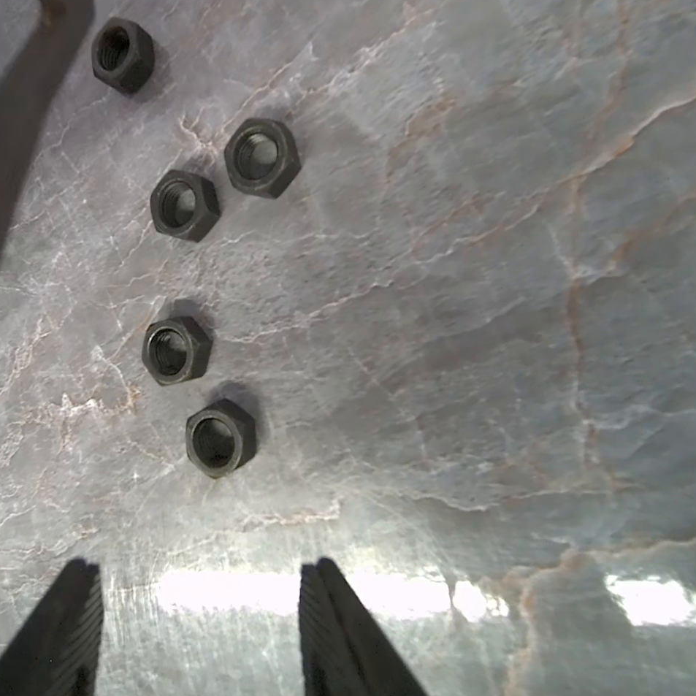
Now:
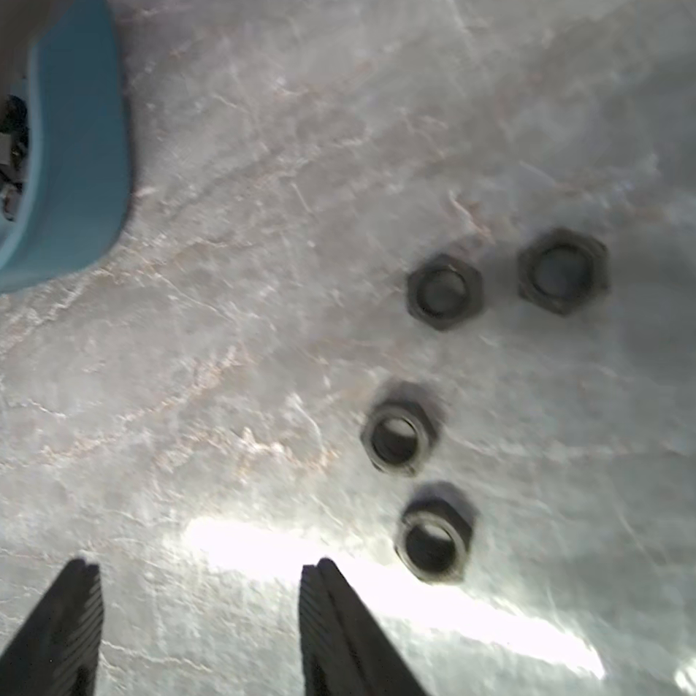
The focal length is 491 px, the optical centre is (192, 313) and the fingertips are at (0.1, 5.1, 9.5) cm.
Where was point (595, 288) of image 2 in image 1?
[286, 164]
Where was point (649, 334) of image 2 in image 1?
[340, 193]
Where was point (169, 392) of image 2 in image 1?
out of view
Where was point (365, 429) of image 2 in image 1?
[146, 353]
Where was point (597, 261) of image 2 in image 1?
[279, 139]
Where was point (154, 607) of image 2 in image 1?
[15, 614]
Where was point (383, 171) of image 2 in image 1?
[127, 119]
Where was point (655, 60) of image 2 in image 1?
out of view
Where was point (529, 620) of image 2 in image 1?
[315, 485]
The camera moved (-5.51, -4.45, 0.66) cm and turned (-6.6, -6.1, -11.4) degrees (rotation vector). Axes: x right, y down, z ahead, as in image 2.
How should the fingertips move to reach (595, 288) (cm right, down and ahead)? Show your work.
Match in image 1: (286, 164)
Lens distortion: small
With the camera's turn undone = (286, 164) rotated by (6.6, 6.1, 11.4) degrees = (382, 123)
Parallax in x = 382 − 595 = -213 px
Pixels from centre = 382 − 192 = 190 px
Depth = (focal length × move right − pixels from centre × move ahead) / parallax = (491 × (-5.51) − 190 × 0.66) / (-213) = (-2705.41 − 125.4) / (-213) = -2830.81 / (-213) = 13.3 cm
Right of the camera = (x − centre x) × depth / focal length = (595 − 192) × 13.3 / 491 = 10.9 cm
Down from the camera = (y − centre y) × depth / focal length = (288 − 313) × 13.3 / 491 = -0.7 cm
From the fingertips = (right, down, depth) − fingertips = (10.9, -0.7, 13.3) − (0.1, 5.1, 9.5) = (10.8, -5.8, 3.8) cm
Would the fingertips close on that exact spot? no
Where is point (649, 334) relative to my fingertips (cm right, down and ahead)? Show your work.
Match in image 1: (340, 193)
Lens distortion: small
With the camera's turn undone = (340, 193) rotated by (6.6, 6.1, 11.4) degrees = (434, 165)
Parallax in x = 434 − 649 = -215 px
Pixels from centre = 434 − 192 = 242 px
Depth = (focal length × move right − pixels from centre × move ahead) / parallax = (491 × (-5.51) − 242 × 0.66) / (-215) = (-2705.41 − 159.72) / (-215) = -2865.13 / (-215) = 13.3 cm
Right of the camera = (x − centre x) × depth / focal length = (649 − 192) × 13.3 / 491 = 12.4 cm
Down from the camera = (y − centre y) × depth / focal length = (334 − 313) × 13.3 / 491 = 0.6 cm
From the fingertips = (right, down, depth) − fingertips = (12.4, 0.6, 13.3) − (0.1, 5.1, 9.5) = (12.3, -4.5, 3.8) cm
Would the fingertips close on that exact spot? no
